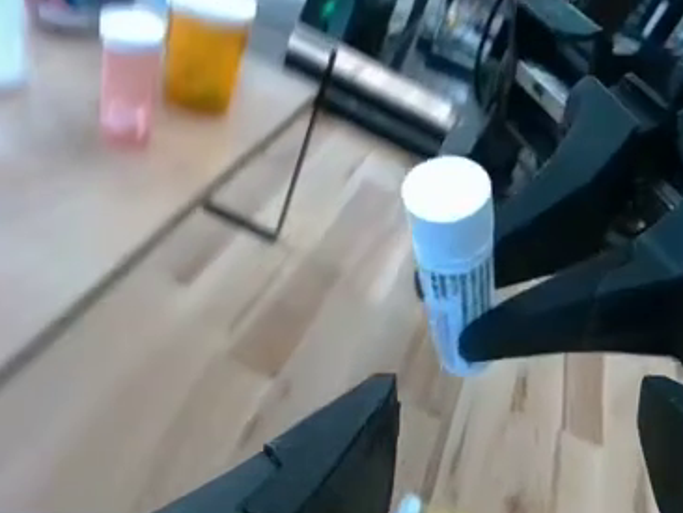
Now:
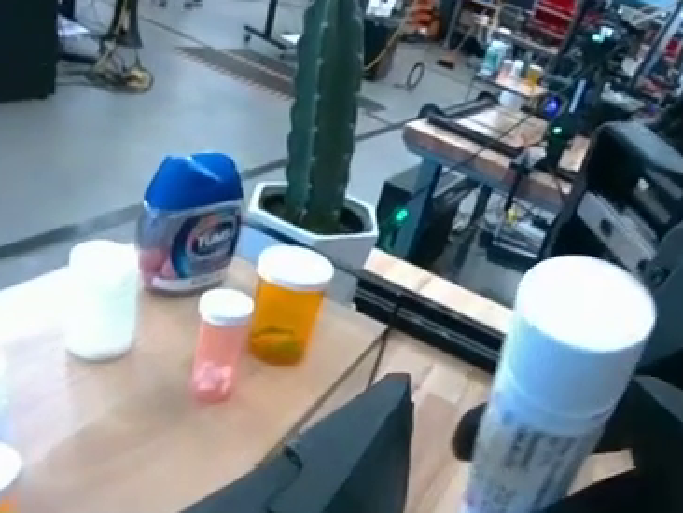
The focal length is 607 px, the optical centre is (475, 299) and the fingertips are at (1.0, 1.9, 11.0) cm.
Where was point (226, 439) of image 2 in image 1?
[147, 184]
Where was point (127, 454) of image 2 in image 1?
[33, 192]
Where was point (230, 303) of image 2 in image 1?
[137, 26]
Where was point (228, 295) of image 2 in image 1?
[134, 17]
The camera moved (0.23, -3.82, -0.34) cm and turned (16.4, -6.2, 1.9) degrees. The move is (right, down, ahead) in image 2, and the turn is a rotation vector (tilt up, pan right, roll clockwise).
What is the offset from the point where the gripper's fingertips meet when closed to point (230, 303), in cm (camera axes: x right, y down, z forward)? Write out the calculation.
Same point in image 1: (137, 26)
Lens distortion: small
Corrected for the turn = (137, 26) rotated by (-16.4, 6.2, -1.9) degrees = (235, 233)
Disparity in y = 233 - 303 = -70 px
Pixels from centre = 233 - 299 = -66 px
Depth = (focal length · move down - pixels from centre · move ahead) / disparity = (607 · (-3.82) - (-66) · (-0.34)) / (-70) = (-2318.74 - 22.44) / (-70) = -2341.18 / (-70) = 33.4 cm
Right of the camera = (x - centre x) · depth / focal length = (230 - 475) · 33.4 / 607 = -13.5 cm
Down from the camera = (y - centre y) · depth / focal length = (303 - 299) · 33.4 / 607 = 0.2 cm
Offset = (right, down, depth) - fingertips = (-13.5, 0.2, 33.4) - (1.0, 1.9, 11.0) = (-14.5, -1.7, 22.4) cm
Would the fingertips close on that exact spot? no
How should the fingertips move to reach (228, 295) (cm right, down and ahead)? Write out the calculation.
Same point in image 1: (134, 17)
Lens distortion: small
Corrected for the turn = (134, 17) rotated by (-16.4, 6.2, -1.9) degrees = (233, 225)
Disparity in y = 225 - 295 = -70 px
Pixels from centre = 225 - 299 = -74 px
Depth = (focal length · move down - pixels from centre · move ahead) / disparity = (607 · (-3.82) - (-74) · (-0.34)) / (-70) = (-2318.74 - 25.16) / (-70) = -2343.9 / (-70) = 33.5 cm
Right of the camera = (x - centre x) · depth / focal length = (228 - 475) · 33.5 / 607 = -13.6 cm
Down from the camera = (y - centre y) · depth / focal length = (295 - 299) · 33.5 / 607 = -0.2 cm
Offset = (right, down, depth) - fingertips = (-13.6, -0.2, 33.5) - (1.0, 1.9, 11.0) = (-14.6, -2.1, 22.5) cm
Would the fingertips close on that exact spot? no
